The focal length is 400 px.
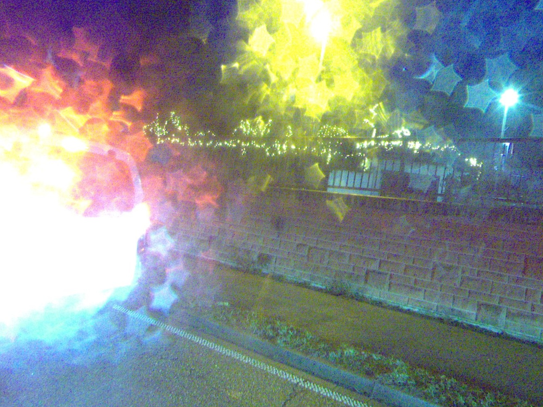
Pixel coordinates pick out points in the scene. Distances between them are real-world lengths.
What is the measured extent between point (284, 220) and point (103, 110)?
32.5m

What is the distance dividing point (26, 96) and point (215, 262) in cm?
573

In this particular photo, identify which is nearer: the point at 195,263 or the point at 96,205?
the point at 96,205

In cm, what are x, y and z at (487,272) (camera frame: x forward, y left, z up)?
(578, -312, -97)

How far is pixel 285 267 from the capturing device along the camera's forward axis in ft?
25.0

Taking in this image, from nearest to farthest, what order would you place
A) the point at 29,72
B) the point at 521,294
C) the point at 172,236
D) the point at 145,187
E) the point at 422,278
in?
1. the point at 29,72
2. the point at 145,187
3. the point at 521,294
4. the point at 422,278
5. the point at 172,236

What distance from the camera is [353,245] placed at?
6.95 metres

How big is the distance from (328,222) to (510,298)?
3.01m

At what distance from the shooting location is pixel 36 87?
3.30 m

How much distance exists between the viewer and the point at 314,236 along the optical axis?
7.37 metres

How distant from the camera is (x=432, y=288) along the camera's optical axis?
6.18 metres

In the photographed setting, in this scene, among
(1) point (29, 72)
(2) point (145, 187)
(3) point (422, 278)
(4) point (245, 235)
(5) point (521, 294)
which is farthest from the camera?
(4) point (245, 235)

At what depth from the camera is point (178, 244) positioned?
917cm

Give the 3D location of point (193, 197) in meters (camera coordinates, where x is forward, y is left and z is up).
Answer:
(9.06, 1.72, 0.12)

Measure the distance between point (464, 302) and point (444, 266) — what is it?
0.56 metres

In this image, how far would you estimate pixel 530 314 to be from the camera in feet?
17.9

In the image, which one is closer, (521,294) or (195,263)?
(521,294)

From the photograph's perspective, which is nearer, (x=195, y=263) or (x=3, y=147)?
(x=3, y=147)

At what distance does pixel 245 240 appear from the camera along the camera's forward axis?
823 centimetres

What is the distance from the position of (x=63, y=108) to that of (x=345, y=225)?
16.0 ft

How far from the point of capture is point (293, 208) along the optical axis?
7682mm

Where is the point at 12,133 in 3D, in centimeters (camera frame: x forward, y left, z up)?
(321, 202, 53)

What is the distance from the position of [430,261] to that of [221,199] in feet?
14.4
